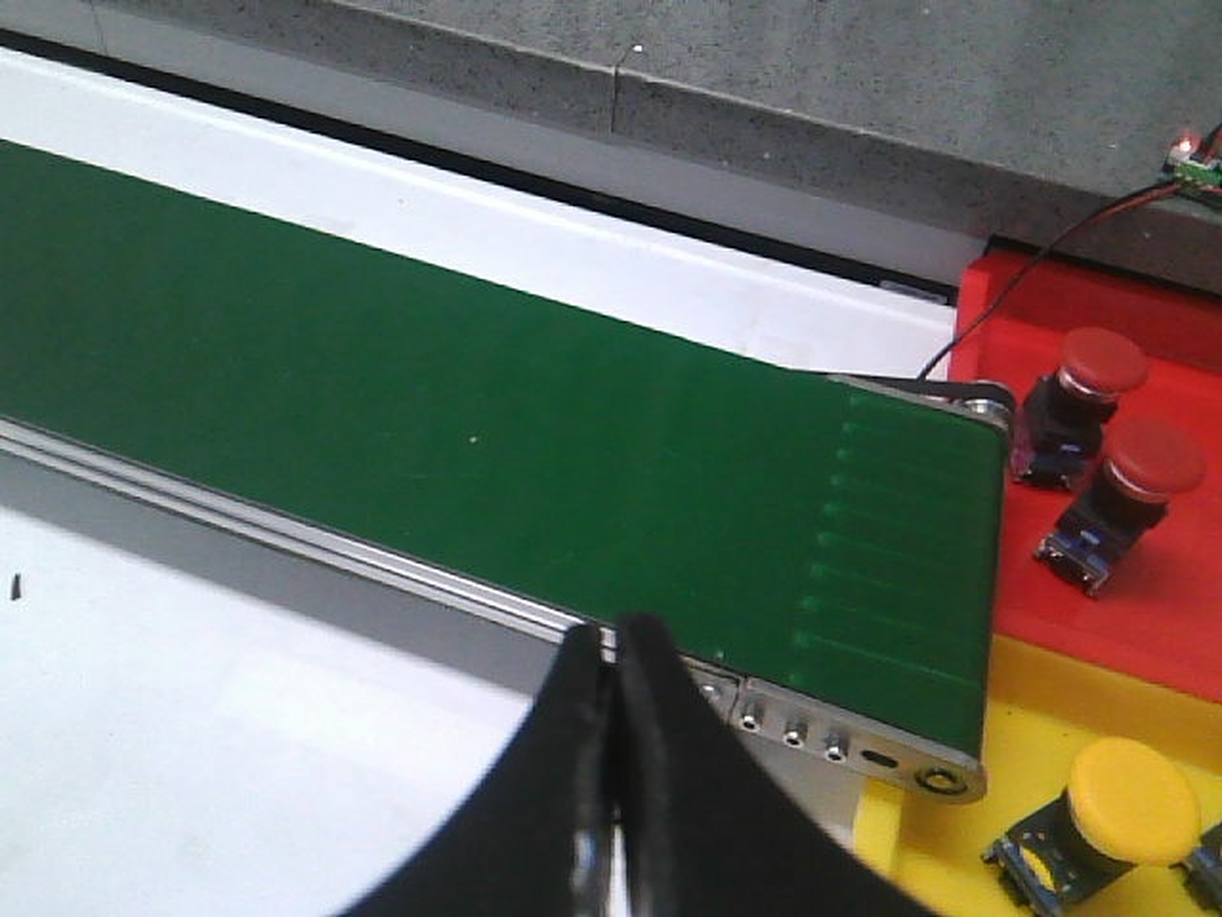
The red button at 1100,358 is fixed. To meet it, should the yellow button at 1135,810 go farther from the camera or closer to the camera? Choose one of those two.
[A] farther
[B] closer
A
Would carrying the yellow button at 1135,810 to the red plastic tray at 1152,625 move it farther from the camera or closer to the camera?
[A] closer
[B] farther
B
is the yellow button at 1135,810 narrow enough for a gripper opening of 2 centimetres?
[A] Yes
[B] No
B
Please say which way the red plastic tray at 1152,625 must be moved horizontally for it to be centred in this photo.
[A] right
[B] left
B
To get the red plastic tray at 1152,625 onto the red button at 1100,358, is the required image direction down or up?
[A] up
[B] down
A
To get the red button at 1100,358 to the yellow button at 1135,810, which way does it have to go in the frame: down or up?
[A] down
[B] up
A
